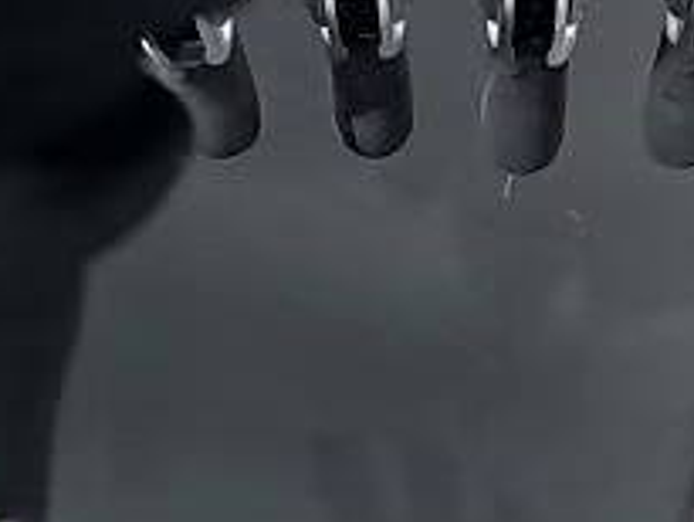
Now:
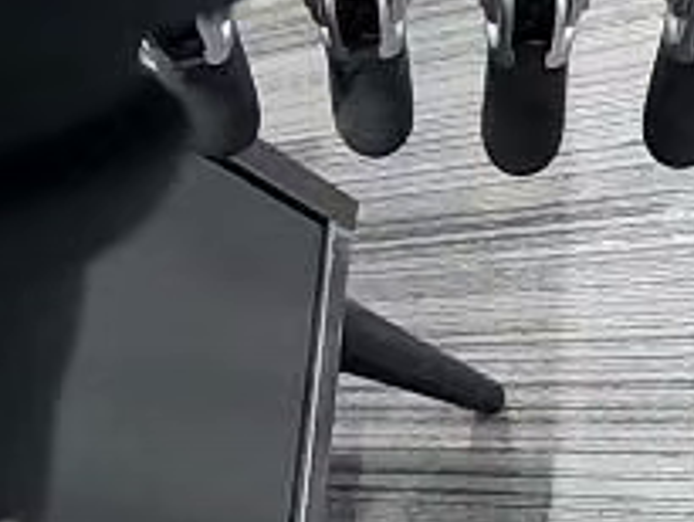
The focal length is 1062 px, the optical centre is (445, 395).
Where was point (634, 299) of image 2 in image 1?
out of view
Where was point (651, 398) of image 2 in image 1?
out of view
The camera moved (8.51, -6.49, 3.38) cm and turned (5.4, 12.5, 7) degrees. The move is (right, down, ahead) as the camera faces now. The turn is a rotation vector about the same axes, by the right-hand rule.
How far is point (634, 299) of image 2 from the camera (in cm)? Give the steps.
Match in image 1: out of view, so can't triangulate
Depth by eye ≈ 67.8 cm
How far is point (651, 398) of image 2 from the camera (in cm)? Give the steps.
Match in image 1: out of view, so can't triangulate
Depth by eye ≈ 65.9 cm
